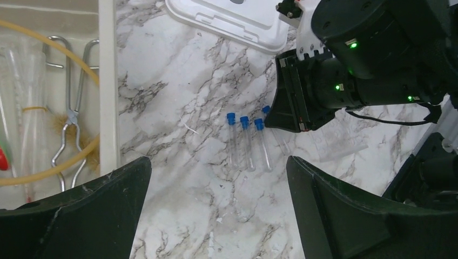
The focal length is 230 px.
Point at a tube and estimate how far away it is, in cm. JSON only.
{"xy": [243, 120], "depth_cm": 35.8}
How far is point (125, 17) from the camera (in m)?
0.35
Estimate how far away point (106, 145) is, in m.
0.17
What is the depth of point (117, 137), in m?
0.18
